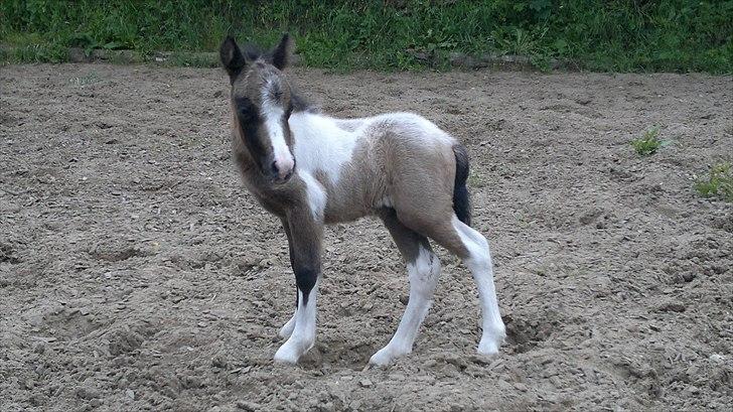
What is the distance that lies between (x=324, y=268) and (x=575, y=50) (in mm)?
6064

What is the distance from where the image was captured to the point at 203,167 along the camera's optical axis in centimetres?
715

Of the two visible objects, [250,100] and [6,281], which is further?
[6,281]

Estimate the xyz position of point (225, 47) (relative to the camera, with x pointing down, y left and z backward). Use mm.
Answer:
(-740, 662, -4137)

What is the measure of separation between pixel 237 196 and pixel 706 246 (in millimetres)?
3293

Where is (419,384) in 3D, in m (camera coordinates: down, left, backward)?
(0.78, -0.23, -3.87)

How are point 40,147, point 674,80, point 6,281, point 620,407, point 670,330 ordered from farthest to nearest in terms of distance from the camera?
point 674,80 > point 40,147 > point 6,281 > point 670,330 > point 620,407

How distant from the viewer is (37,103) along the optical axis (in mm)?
8828

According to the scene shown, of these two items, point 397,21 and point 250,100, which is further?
point 397,21

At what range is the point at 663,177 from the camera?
21.0ft

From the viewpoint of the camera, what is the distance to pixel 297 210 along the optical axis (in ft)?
13.8

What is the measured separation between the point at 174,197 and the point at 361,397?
3257mm

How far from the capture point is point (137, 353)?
14.4 ft

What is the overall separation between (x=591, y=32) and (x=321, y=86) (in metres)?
3.49

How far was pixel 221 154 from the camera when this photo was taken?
7.43 m

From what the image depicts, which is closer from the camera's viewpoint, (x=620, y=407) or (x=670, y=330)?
(x=620, y=407)

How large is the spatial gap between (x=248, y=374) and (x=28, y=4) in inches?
350

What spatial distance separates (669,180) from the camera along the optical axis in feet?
20.8

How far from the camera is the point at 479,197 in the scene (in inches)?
254

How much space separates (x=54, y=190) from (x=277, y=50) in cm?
311

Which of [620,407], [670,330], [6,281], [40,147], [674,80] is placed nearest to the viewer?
[620,407]

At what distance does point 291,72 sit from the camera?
10203 mm

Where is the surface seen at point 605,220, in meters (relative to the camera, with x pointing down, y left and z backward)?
(0.09, -1.58, -5.84)
